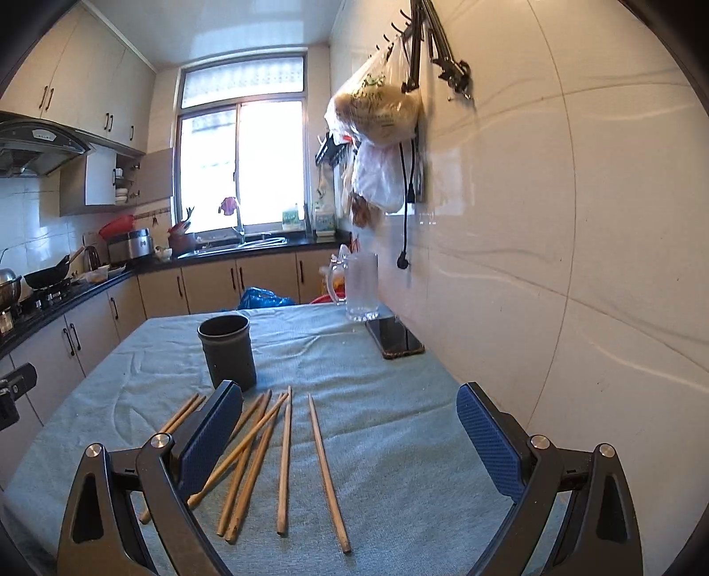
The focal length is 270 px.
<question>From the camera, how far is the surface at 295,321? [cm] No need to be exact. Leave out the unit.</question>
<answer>64</answer>
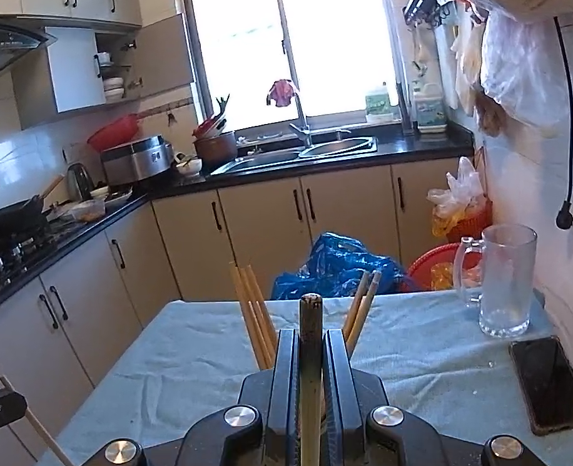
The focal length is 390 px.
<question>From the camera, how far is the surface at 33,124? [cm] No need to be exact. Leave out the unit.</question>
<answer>150</answer>
